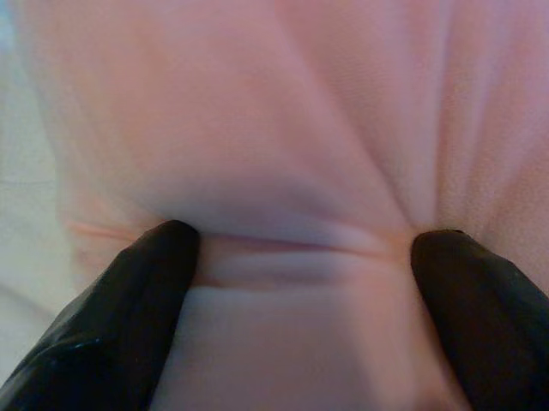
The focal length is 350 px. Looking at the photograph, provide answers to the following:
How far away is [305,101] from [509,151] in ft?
0.166

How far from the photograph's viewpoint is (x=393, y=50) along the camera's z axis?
73 mm

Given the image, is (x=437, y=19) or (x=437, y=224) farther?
(x=437, y=224)

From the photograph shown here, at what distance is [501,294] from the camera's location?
0.218 ft

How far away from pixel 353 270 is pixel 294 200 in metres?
0.025

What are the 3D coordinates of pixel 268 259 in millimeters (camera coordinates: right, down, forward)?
(-2, 14, 89)

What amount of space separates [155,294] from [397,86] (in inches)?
2.68

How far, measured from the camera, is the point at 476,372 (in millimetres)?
70

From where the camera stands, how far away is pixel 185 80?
0.075 metres

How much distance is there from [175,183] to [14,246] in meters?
0.115

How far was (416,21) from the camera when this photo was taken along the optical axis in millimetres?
71

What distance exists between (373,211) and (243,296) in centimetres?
4.0

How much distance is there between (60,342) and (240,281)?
0.043 meters

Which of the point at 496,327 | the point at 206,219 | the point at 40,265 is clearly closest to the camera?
the point at 496,327

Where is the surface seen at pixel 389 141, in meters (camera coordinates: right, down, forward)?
(0.026, -0.015, 0.081)

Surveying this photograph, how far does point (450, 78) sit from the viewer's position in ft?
0.250

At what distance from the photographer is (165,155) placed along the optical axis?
0.263 feet

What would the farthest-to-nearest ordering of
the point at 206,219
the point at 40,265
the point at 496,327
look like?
the point at 40,265
the point at 206,219
the point at 496,327

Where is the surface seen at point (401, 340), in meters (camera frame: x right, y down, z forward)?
(0.030, 0.033, 0.085)

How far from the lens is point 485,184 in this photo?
8.6 cm

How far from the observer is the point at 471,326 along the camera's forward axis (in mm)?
72

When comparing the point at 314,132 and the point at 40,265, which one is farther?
the point at 40,265

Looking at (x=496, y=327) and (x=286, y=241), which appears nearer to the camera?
(x=496, y=327)
